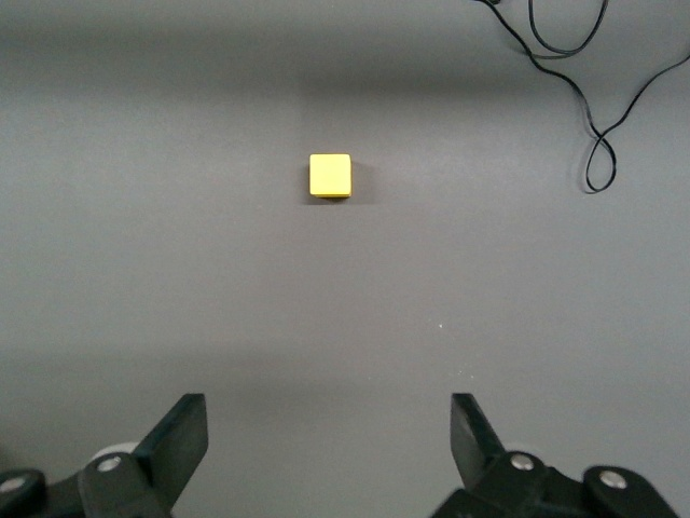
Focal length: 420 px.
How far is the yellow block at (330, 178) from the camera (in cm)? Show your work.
True span ≈ 5.2 cm
Edge pixels: (330, 154), (330, 196)
Apparent span = 196 − 154 = 42 px
Depth = focal length × true span / apparent span = 420 × 5.2 / 42 = 52.0 cm
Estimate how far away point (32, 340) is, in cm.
60.6
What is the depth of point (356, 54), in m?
0.556
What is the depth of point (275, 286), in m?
0.586
